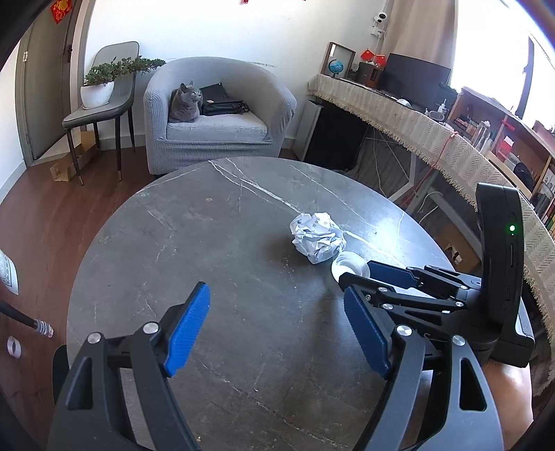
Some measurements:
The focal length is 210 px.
### which is deeper the spot at pixel (x=270, y=77) or the spot at pixel (x=407, y=132)
spot at pixel (x=270, y=77)

### Is the separation between the small white plastic cup at (x=347, y=264) and the camera under 30 cm?
yes

### Which one is deeper in the image, the grey armchair at (x=222, y=115) or the cloth-covered desk at (x=434, y=132)?
grey armchair

### How far from the camera would you say the round grey marble table at (x=173, y=243) is? I need it in centimeters.
18.2

### The spot at pixel (x=287, y=80): more than 300 cm from the lens or not?
no

### How far away from the viewer does the spot at pixel (x=356, y=74) sit? I need it in centimeters.
125.2

### What's the depth to the spot at pixel (x=400, y=297)? I need it in centimeters.
12.2

### Tell me the distance from the viewpoint to the spot at pixel (x=245, y=399). I need it in centimeters.
10.6

